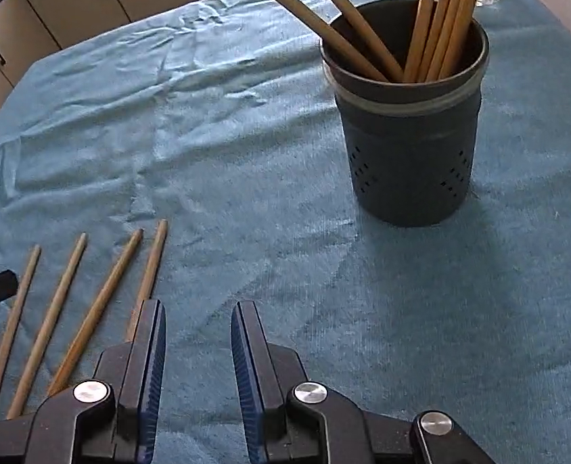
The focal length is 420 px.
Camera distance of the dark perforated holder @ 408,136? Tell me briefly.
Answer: It's roughly 17.6 cm from the lens.
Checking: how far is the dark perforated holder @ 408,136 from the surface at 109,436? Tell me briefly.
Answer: About 16.1 cm.
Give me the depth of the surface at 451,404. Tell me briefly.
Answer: Roughly 17.4 cm.
